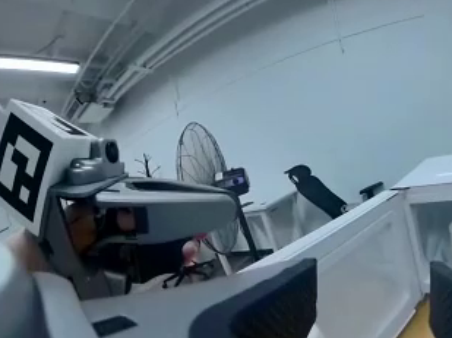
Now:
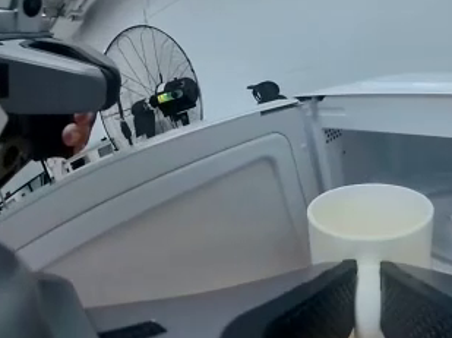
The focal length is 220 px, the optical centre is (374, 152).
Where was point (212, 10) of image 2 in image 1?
[240, 104]
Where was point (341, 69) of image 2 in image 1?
[362, 146]
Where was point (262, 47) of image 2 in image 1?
[289, 134]
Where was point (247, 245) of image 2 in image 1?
[381, 275]
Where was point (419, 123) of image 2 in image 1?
out of view
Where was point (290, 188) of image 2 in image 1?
[397, 239]
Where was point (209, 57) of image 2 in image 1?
[240, 143]
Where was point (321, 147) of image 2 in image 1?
[409, 214]
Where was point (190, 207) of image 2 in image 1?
[361, 253]
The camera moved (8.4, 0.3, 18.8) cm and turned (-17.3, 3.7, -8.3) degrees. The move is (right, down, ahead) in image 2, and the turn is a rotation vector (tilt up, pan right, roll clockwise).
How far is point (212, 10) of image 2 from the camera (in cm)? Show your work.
In image 1: (240, 104)
Lens distortion: too large to triangulate
Depth by eye ≈ 161.5 cm
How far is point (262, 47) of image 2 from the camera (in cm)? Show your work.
In image 1: (289, 134)
Lens distortion: too large to triangulate
Depth by eye ≈ 173.0 cm
